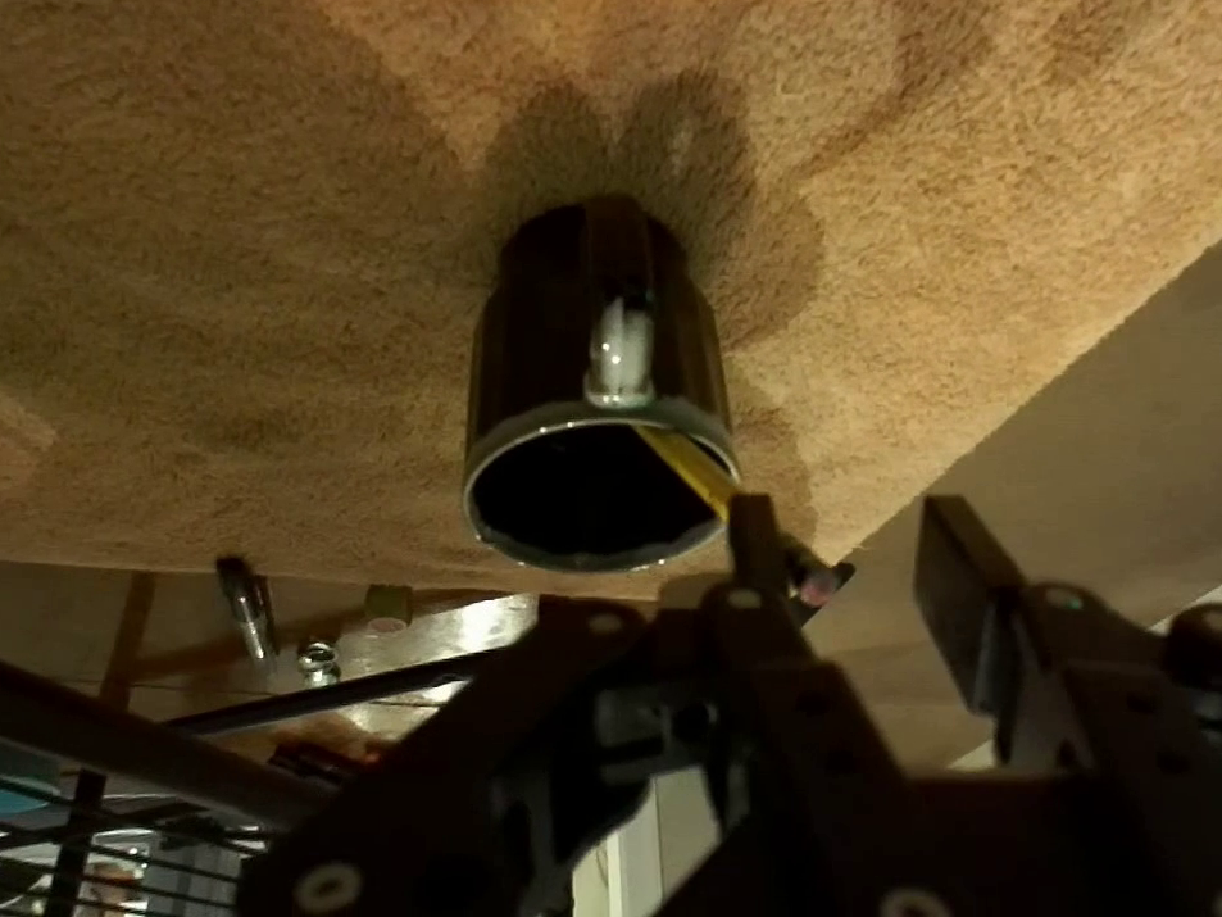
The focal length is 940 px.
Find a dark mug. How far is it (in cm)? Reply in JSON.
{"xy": [596, 344], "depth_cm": 20.6}
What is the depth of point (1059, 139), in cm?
26.6
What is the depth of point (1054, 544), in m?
2.023
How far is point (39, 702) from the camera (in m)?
0.199
